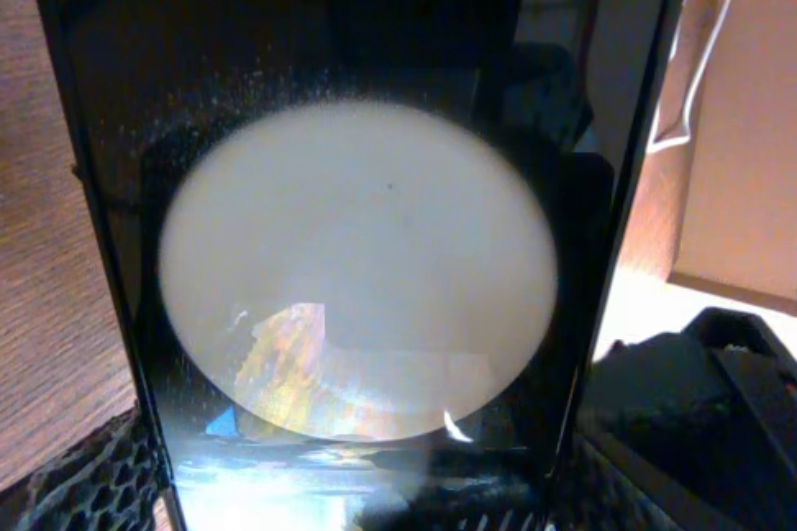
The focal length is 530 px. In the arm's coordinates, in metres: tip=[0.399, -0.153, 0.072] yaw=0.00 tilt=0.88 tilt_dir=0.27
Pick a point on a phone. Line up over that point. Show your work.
Phone: pixel (358, 272)
Where the gripper would land: (361, 445)
Gap right in the picture ≈ -0.005 m
Gap up in the picture ≈ 0.034 m
Picture right, in the arm's axes = (cos(yaw), sin(yaw)) = (cos(0.00), sin(0.00)) = (1.000, 0.000)
Picture up, in the arm's axes = (-sin(yaw), cos(yaw)) = (0.000, 1.000)
Move = gap right × picture right + gap up × picture up = -0.005 × (1.000, 0.000) + 0.034 × (0.000, 1.000) = (-0.005, 0.034) m
Target = tip + move = (0.399, -0.153) + (-0.005, 0.034) = (0.394, -0.119) m
Length of the move = √((-0.005)² + 0.034²) = 0.034 m
Already lined up (within 0.02 m)? 0.034 ≥ 0.02, so no
